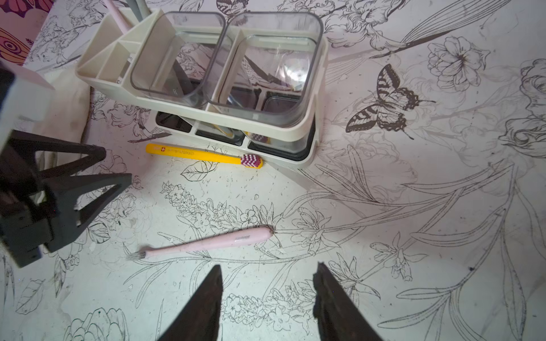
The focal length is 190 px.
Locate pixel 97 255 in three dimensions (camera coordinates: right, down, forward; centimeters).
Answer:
(-23.6, 11.5, 26.4)

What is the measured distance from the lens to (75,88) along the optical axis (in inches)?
13.60

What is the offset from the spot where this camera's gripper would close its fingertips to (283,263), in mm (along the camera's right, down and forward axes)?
(16, 45, 109)

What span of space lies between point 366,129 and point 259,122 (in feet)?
0.462

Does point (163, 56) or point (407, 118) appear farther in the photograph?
point (407, 118)

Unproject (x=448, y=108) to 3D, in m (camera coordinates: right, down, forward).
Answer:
(0.188, -0.057, 0.200)

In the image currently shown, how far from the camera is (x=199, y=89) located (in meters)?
0.147

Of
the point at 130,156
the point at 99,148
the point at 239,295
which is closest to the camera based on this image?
the point at 239,295

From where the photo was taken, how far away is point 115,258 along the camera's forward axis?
256 mm

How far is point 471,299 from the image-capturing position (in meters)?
0.161

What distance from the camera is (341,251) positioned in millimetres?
193

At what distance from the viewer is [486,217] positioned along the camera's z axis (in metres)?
0.171

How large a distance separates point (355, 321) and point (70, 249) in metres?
0.388

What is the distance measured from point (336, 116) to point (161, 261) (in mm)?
271

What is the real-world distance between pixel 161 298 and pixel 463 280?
0.306 meters

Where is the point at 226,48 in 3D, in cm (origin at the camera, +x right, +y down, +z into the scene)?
(-3.4, -8.9, 15.5)

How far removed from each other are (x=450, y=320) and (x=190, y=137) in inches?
12.53

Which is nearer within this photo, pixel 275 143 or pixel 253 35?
pixel 253 35

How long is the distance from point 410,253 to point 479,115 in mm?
147

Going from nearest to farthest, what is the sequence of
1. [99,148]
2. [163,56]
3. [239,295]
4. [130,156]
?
[163,56] → [239,295] → [99,148] → [130,156]

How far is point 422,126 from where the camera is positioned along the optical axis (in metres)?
0.202

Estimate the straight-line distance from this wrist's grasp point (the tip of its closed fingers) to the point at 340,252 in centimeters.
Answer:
12.5

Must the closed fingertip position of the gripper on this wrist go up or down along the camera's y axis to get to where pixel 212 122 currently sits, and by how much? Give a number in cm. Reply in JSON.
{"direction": "up", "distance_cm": 8.6}

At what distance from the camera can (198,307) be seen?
0.224 feet

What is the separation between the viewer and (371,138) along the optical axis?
0.212 m

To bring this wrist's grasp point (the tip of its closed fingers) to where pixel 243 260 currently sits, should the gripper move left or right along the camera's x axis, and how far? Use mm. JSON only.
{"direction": "left", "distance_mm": 28}

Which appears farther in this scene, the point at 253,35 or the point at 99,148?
the point at 99,148
